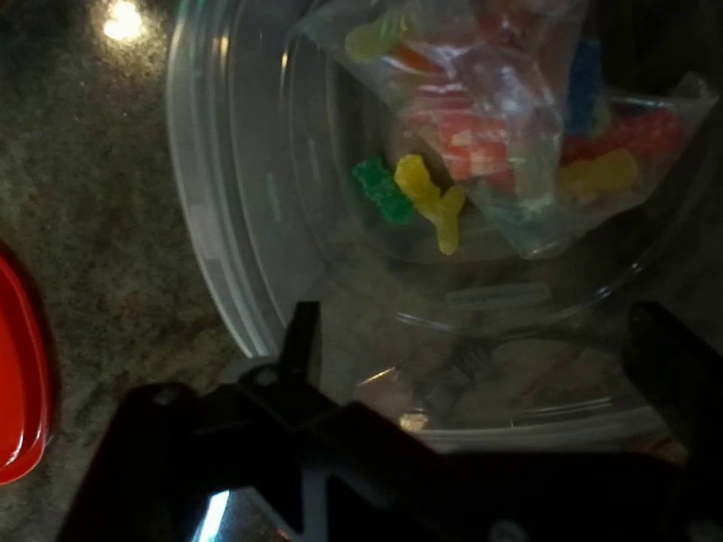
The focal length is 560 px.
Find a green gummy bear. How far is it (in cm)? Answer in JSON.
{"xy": [383, 192], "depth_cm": 22.3}
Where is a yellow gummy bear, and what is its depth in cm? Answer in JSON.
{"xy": [424, 190], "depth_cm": 21.8}
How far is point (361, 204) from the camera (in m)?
0.23
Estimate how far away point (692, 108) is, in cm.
17.6
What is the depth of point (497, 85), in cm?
16.1
